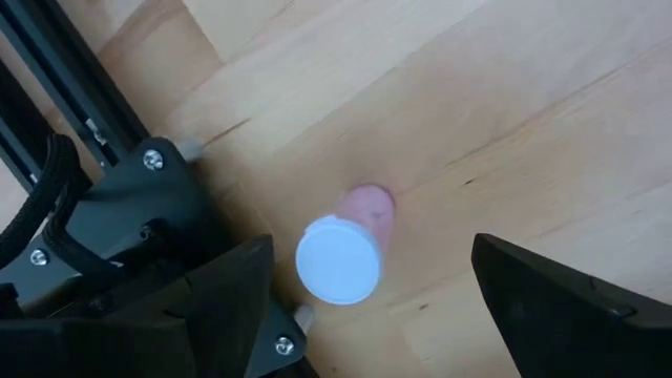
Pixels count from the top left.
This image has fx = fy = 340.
Q1. What do the fingertips have to move, sideways, up/down and forward/back, to reach the pink bottle seen at 348,250?
A1. Left by 0.7 centimetres / up by 0.5 centimetres / back by 0.8 centimetres

